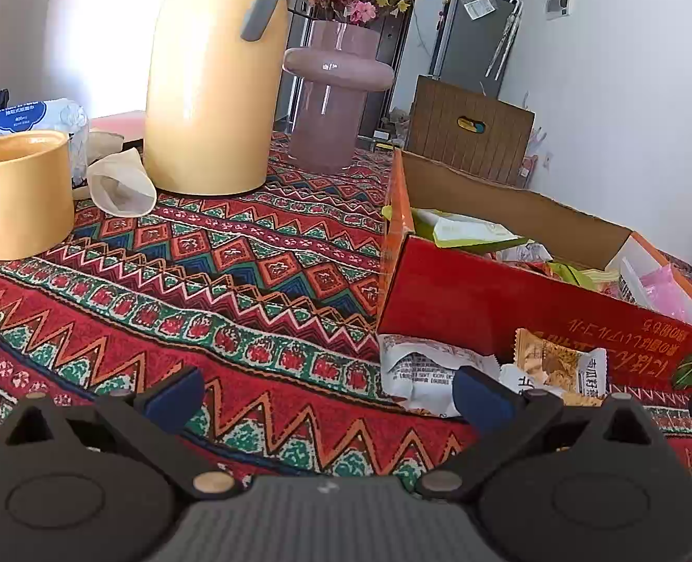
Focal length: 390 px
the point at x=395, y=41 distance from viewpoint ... 3981 mm
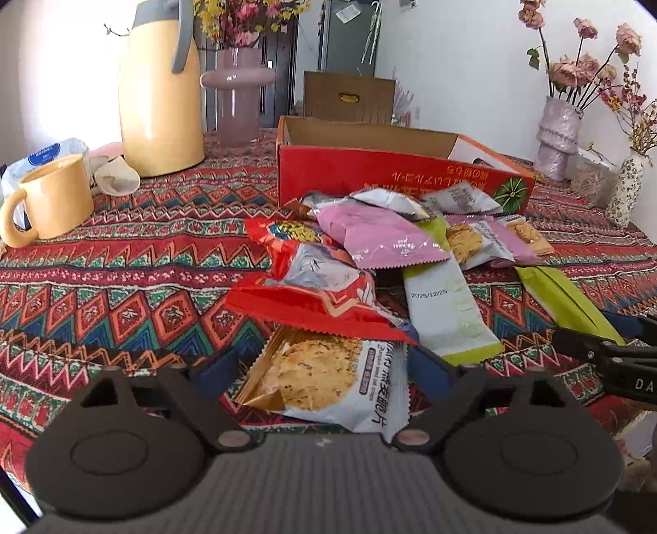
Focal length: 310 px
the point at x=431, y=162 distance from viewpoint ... 294 mm
